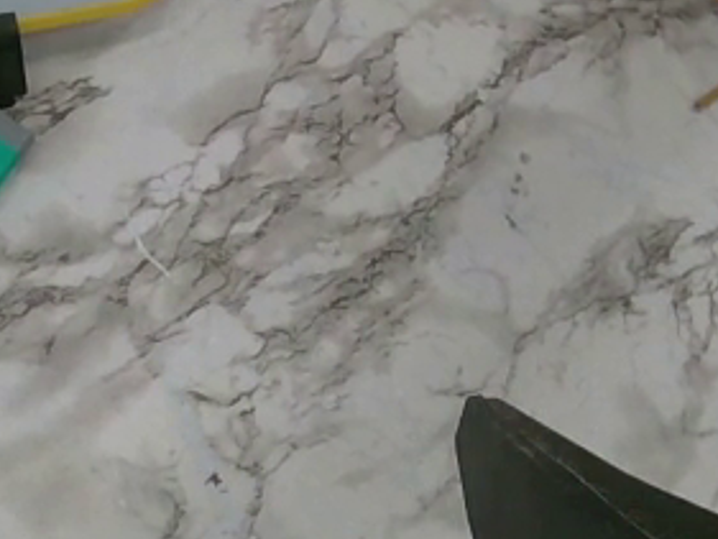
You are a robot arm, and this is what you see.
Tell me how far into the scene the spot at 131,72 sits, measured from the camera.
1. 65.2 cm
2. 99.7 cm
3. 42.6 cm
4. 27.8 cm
3
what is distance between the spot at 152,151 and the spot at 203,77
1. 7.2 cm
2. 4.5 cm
2
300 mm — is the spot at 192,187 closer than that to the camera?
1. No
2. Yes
1
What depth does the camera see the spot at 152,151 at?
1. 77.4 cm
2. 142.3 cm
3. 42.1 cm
3
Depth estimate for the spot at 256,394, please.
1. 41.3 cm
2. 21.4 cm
1
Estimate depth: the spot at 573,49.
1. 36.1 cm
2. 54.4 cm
2
